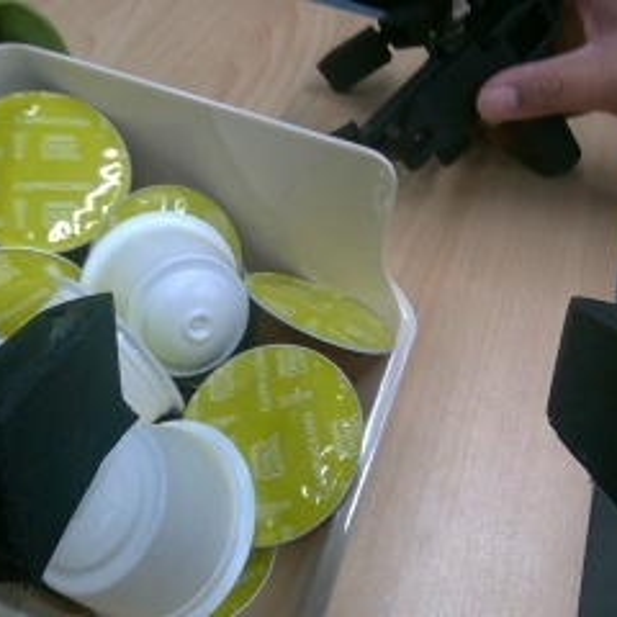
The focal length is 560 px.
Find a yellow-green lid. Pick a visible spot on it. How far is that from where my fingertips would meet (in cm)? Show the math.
Where the fingertips would meet: at (333, 345), depth: about 11.4 cm
Yellow-green lid: at (37, 168), depth: about 17.1 cm
Forward = object depth - fingertip depth = 17.1 - 11.4 = 5.7 cm
Right of the fingertips: about -8.6 cm
Down from the fingertips: about -5.1 cm
Total distance = sqrt(forward^2 + right^2 + down^2) = sqrt(5.7^2 + (-8.6)^2 + (-5.1)^2) = 11.5 cm
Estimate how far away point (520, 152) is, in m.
0.316
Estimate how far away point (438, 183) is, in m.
0.308
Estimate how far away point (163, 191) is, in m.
0.180
